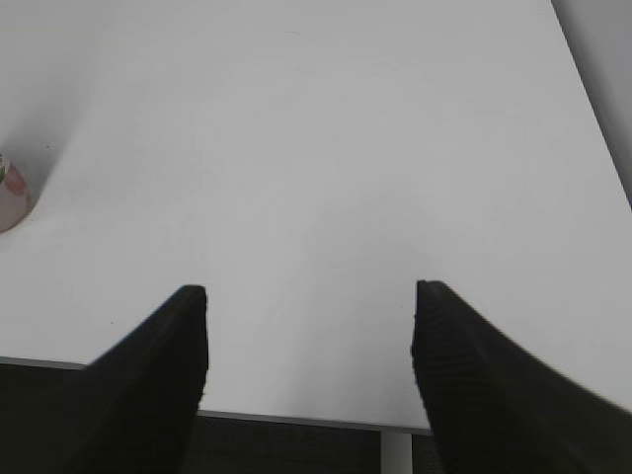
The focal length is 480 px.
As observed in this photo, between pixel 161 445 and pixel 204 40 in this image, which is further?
pixel 204 40

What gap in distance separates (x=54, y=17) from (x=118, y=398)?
0.645 m

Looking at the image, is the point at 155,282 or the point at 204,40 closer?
the point at 155,282

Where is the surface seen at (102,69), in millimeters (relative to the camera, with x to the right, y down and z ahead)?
(-235, -163, 530)

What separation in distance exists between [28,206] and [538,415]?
0.448 metres

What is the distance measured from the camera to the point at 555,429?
64 millimetres

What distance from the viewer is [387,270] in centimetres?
39.3

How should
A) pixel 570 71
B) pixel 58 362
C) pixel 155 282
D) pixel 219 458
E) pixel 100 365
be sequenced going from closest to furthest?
pixel 100 365 → pixel 58 362 → pixel 155 282 → pixel 570 71 → pixel 219 458

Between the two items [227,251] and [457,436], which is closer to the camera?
[457,436]

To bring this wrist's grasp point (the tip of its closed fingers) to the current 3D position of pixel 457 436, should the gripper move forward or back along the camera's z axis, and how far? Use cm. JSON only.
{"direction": "back", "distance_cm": 2.8}

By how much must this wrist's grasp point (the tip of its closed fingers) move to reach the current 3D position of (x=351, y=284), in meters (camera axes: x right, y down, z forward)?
(0.027, 0.027, 0.263)

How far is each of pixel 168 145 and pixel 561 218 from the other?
36.7 centimetres

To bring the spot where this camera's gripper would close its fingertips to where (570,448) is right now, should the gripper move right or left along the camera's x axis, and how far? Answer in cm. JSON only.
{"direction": "right", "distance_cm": 3.1}

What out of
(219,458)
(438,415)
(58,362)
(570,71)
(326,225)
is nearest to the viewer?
(438,415)

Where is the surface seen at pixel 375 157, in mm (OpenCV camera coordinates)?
(55, -59, 465)

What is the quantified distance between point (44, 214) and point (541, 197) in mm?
436

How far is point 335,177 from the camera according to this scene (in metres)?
0.449

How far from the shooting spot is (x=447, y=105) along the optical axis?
51.1 cm

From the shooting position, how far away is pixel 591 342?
1.190 feet

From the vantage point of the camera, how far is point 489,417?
0.251 feet

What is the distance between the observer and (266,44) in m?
0.564

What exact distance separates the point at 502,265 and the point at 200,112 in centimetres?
32.3

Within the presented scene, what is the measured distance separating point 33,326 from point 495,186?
15.67 inches

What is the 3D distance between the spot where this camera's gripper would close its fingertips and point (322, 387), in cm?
23.5

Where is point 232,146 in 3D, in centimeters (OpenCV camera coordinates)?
(-8.3, -7.0, 46.9)

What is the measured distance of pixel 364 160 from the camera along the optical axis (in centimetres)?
46.3

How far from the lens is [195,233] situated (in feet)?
1.343
